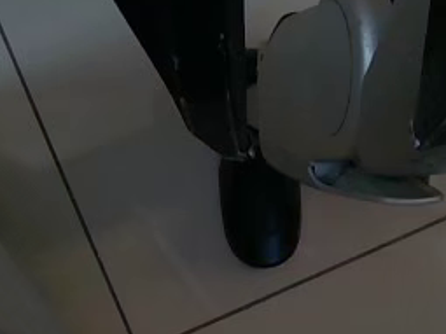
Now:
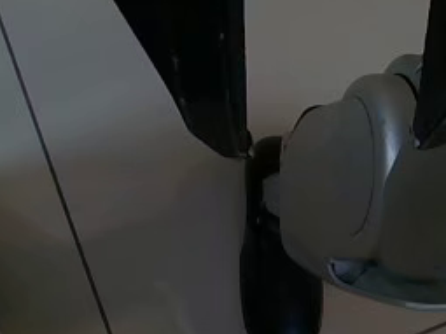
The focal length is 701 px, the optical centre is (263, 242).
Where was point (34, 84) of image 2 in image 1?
[2, 3]
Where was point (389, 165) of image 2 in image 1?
[366, 65]
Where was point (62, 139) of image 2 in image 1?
[34, 58]
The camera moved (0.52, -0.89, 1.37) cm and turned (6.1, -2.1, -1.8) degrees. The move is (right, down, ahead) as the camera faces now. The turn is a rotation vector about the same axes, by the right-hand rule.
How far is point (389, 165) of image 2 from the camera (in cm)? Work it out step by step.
Same point in image 1: (366, 65)
Lens distortion: small
Corrected for the turn = (366, 65) rotated by (-6.1, 2.1, 1.8) degrees = (394, 145)
Parallax in y = 145 - 165 = -20 px
Pixels from centre = 145 - 242 = -97 px
Depth = (focal length · move down - pixels from centre · move ahead) / parallax = (701 · (-0.89) - (-97) · 1.37) / (-20) = (-623.89 - (-132.89)) / (-20) = -491 / (-20) = 24.6 cm
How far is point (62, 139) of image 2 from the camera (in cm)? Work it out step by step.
Same point in image 1: (34, 58)
Lens distortion: small
Corrected for the turn = (34, 58) rotated by (-6.1, 2.1, 1.8) degrees = (71, 131)
Parallax in x = 71 - 62 = 9 px, too small to triangulate
Depth by eye ≈ 62.3 cm
